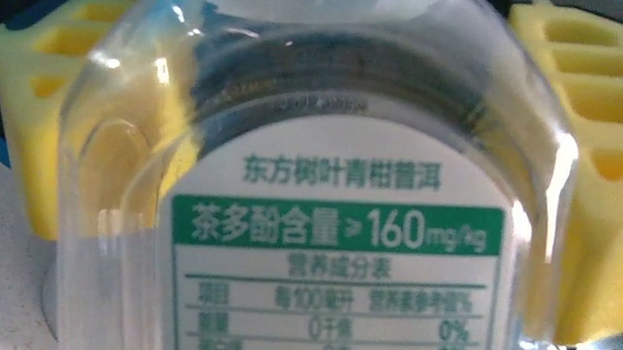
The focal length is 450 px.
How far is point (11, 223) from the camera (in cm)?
54.4
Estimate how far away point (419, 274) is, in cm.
4.3
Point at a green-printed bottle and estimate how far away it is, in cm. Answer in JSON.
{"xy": [319, 153], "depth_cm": 4.2}
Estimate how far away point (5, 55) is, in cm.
7.0
